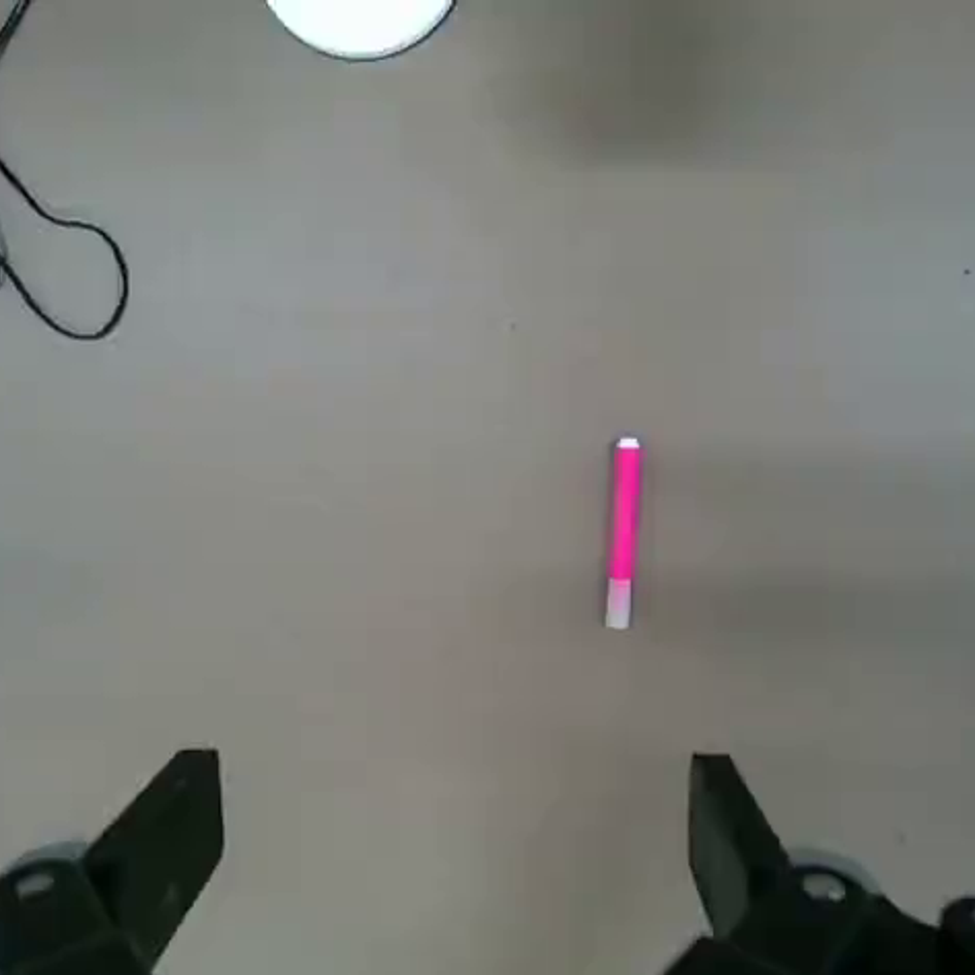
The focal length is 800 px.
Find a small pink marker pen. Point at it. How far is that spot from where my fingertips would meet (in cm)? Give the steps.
Where the fingertips would meet: at (460, 766), depth: about 15.6 cm
Small pink marker pen: at (629, 448), depth: about 53.2 cm
Forward = object depth - fingertip depth = 53.2 - 15.6 = 37.6 cm
Right of the fingertips: about 9.3 cm
Down from the fingertips: about -8.9 cm
Distance = sqrt(forward^2 + right^2 + down^2) = sqrt(37.6^2 + 9.3^2 + (-8.9)^2) = 39.7 cm
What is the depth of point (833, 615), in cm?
55.9
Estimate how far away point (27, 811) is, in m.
0.605
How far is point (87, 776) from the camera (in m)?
0.598
